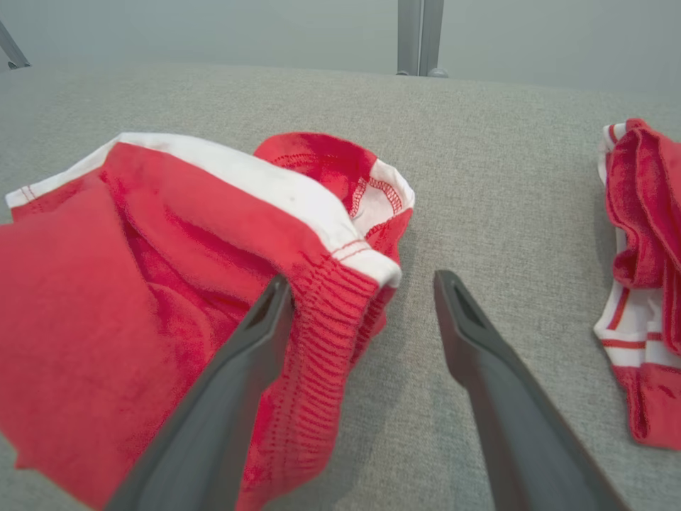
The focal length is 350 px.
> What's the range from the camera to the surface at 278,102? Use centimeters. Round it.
31 centimeters
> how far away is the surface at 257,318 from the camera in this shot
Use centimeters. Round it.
9 centimeters
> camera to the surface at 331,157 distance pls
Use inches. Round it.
7 inches
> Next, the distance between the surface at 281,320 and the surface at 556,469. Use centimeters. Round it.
6 centimeters
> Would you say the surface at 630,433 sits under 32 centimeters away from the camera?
yes
